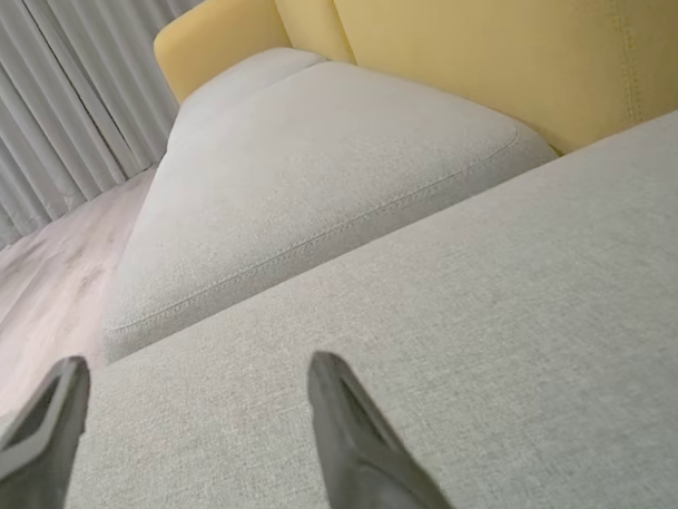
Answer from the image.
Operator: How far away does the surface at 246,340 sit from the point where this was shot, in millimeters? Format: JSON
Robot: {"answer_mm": 377}
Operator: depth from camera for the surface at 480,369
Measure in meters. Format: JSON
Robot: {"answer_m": 0.275}
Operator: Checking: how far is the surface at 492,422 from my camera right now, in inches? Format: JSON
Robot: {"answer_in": 9.7}
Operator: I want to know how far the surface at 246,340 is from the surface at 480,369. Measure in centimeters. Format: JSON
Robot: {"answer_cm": 16.3}
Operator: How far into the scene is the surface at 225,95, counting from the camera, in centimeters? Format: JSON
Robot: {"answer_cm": 182.9}
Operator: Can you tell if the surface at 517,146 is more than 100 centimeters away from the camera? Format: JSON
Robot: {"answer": false}
